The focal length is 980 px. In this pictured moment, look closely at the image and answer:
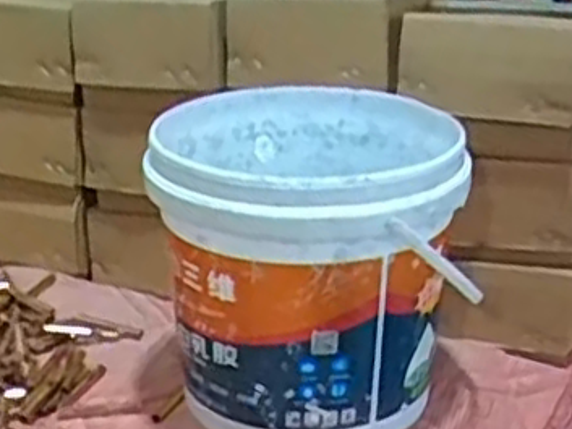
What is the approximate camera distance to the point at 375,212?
56.1cm

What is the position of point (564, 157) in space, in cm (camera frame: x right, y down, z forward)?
(20.9, -4.3, 73.0)

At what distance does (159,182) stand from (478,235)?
27.2 centimetres

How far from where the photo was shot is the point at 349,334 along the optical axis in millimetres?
599

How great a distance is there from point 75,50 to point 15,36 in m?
0.055

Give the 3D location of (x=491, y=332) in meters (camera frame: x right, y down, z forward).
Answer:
(0.164, 0.094, 0.771)

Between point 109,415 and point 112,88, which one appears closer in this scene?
point 109,415

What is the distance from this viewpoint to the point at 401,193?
0.569 meters

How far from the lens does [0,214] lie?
0.889 meters

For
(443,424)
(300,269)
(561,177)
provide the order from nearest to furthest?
(300,269), (443,424), (561,177)

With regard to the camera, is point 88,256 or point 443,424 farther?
point 88,256

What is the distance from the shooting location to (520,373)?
2.501 feet

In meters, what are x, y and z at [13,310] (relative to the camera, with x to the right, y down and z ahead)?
(-0.215, 0.076, 0.779)

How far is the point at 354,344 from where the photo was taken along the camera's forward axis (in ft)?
1.979

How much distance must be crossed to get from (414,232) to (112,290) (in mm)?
361

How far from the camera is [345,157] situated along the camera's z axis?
742 millimetres

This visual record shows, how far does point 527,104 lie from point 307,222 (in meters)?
0.238

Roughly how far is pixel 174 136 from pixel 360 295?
184 mm

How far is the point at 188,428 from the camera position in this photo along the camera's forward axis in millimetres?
666

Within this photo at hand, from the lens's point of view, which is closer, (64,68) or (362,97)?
(362,97)

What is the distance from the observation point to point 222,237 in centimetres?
58.0

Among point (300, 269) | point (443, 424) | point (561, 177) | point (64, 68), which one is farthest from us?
point (64, 68)

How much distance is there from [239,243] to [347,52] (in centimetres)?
21.7
